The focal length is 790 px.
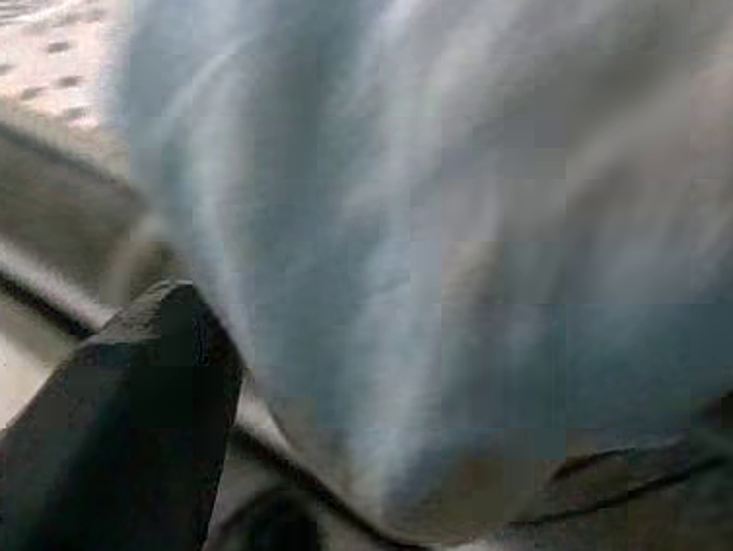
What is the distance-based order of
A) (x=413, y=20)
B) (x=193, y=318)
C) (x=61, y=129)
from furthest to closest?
(x=61, y=129) → (x=193, y=318) → (x=413, y=20)

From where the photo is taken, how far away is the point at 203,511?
8.5 centimetres

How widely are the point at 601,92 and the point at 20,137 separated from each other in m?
0.241

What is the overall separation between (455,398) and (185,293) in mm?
34

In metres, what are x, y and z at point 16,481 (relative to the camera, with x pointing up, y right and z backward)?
(-0.016, -0.027, -0.064)

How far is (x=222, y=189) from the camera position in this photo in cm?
7.1

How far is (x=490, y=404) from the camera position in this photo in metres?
0.064

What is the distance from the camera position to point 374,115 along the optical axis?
0.063 m

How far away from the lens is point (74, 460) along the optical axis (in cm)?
6.5

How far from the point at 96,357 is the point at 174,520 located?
0.055 ft

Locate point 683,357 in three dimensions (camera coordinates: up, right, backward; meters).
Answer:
(-0.006, 0.024, -0.058)

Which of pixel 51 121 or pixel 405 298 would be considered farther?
pixel 51 121

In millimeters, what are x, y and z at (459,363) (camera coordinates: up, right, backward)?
(-7, 7, -63)

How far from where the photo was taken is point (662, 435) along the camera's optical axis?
0.067 metres

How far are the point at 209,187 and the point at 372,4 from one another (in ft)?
0.071

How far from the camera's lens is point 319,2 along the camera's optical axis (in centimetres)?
6.4

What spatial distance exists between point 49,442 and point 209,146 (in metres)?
0.027

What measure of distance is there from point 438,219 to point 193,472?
0.120 ft

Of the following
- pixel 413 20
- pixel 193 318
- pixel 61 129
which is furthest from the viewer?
pixel 61 129

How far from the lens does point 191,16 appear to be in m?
0.070

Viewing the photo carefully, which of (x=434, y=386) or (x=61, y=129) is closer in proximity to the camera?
(x=434, y=386)

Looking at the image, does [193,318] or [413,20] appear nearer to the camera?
[413,20]

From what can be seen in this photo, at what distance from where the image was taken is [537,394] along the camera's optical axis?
62 millimetres
